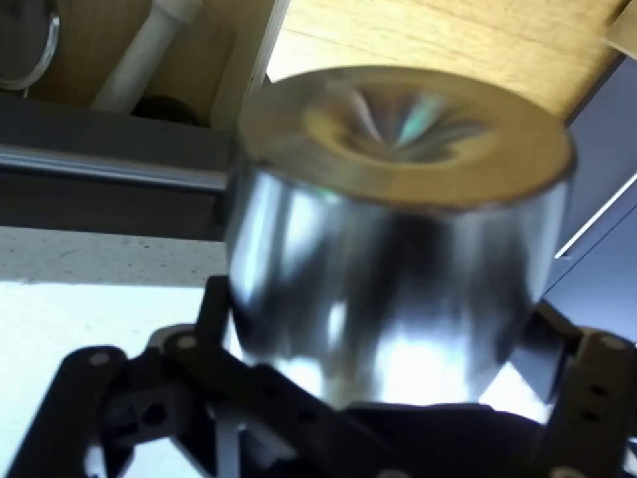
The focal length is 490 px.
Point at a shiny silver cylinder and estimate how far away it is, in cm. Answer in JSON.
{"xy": [405, 166], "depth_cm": 10.9}
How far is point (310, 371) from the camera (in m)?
0.123
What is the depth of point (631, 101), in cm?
128.1
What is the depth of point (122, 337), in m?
0.266
